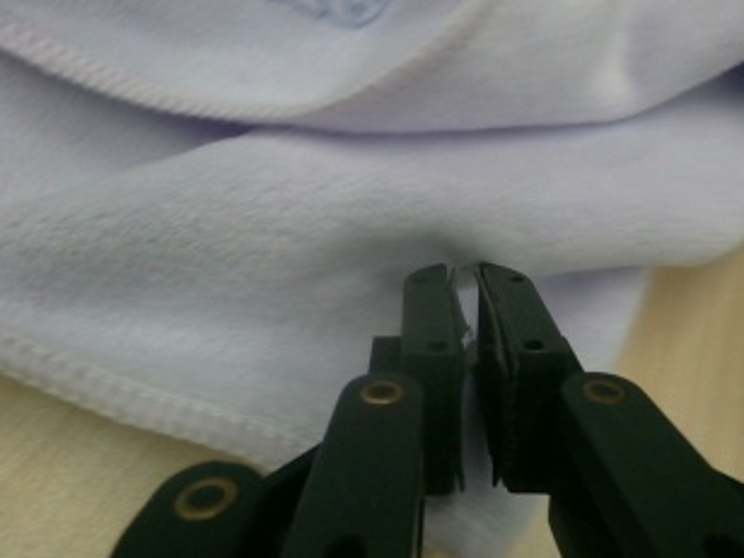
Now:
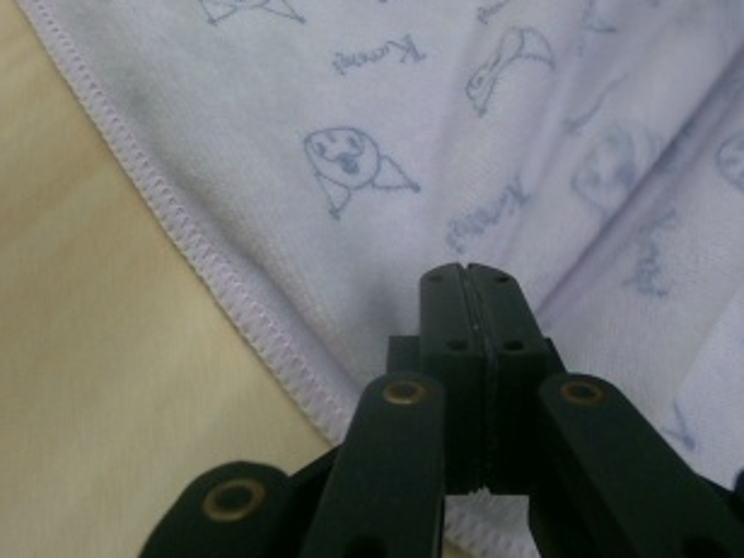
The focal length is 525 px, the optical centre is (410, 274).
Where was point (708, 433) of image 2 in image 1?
hidden
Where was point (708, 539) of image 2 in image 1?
on the gripper
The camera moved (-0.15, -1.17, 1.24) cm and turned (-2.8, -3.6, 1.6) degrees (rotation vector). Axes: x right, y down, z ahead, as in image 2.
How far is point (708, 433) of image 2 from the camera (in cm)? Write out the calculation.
In image 1: hidden, so can't triangulate
Depth by eye ≈ 12.7 cm
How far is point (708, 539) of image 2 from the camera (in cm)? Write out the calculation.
In image 1: it moves with the camera, so can't triangulate
Depth by eye ≈ 4.7 cm
